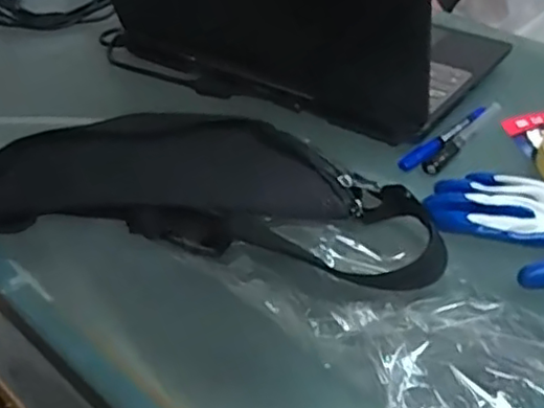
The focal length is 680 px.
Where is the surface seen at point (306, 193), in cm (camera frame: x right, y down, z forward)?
(2.5, -0.8, 50.3)

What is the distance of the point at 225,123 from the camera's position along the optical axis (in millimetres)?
521

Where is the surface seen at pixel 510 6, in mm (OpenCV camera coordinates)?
(370, -306, 1049)

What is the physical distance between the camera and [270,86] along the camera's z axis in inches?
25.35

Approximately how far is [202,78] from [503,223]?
13.46 inches

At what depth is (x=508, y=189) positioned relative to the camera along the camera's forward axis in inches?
20.03

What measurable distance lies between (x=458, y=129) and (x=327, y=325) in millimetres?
295

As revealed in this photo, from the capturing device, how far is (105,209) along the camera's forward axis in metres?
0.493

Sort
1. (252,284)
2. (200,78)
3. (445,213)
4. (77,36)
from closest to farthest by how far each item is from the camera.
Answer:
1. (252,284)
2. (445,213)
3. (200,78)
4. (77,36)

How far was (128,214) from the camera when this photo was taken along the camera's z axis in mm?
494

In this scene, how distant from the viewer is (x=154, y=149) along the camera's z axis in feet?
1.706

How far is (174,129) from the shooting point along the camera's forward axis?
1.722 ft

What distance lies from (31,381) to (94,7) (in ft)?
1.557

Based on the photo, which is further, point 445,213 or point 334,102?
point 334,102

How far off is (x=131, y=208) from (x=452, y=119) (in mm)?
308

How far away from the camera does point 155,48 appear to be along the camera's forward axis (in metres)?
0.717

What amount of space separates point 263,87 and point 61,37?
300mm

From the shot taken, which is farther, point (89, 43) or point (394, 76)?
point (89, 43)

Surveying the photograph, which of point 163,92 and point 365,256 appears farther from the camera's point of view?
point 163,92

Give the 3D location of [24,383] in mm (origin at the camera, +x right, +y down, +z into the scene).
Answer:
(-194, 141, 533)

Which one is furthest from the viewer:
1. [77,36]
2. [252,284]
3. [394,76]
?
[77,36]

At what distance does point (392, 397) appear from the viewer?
343mm

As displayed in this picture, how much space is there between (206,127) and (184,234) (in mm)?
95
